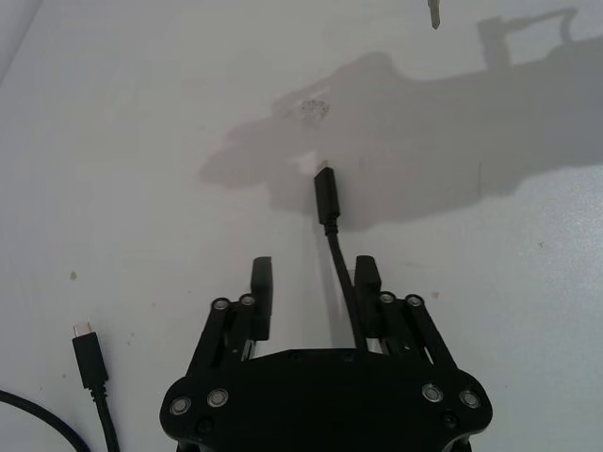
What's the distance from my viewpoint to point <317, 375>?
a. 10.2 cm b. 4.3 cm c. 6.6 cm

a

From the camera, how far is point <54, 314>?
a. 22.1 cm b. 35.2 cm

a

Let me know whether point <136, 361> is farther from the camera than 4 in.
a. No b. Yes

b

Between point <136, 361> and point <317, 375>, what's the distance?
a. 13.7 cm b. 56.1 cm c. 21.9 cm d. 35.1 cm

a

